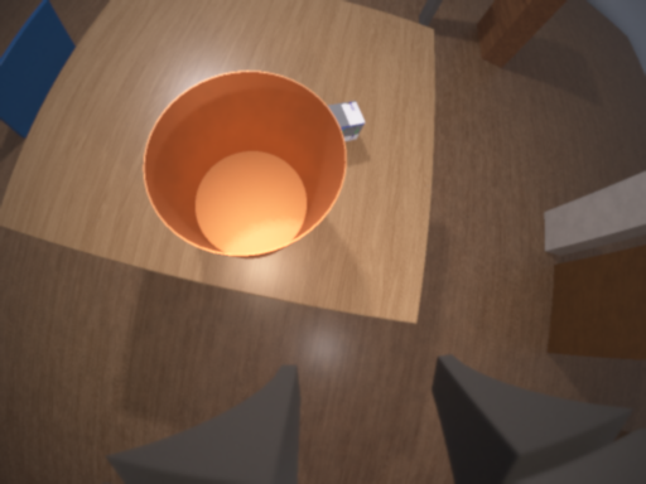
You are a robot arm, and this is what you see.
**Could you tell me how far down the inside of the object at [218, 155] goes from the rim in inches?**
About 7.8 in

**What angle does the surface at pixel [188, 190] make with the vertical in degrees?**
About 7 degrees

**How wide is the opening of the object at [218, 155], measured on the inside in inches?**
About 9.7 in

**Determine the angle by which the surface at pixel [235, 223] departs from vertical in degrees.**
About 90 degrees

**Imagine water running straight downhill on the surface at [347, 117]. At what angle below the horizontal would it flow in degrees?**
About 1 degree

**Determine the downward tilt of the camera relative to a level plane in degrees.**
About 76 degrees

